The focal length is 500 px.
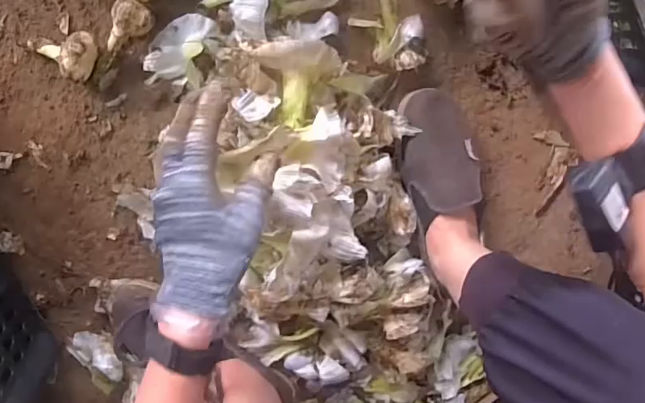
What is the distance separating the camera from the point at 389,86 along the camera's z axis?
1.722 ft

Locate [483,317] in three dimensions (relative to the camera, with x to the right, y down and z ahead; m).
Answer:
(0.132, 0.098, 0.388)

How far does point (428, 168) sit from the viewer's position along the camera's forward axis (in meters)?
0.513

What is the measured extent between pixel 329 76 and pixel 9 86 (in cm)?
34.2

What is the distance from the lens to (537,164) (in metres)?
0.604

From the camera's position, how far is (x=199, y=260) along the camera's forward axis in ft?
1.052

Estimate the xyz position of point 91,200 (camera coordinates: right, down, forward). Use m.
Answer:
(-0.247, 0.004, 0.493)

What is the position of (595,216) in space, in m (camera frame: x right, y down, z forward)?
(0.180, 0.016, 0.294)

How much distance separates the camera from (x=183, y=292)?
328 mm

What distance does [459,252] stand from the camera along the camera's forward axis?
0.491 metres

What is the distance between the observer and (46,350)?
47.1 centimetres

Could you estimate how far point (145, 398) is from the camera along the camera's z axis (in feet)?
1.083

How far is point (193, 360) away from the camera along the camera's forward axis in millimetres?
330
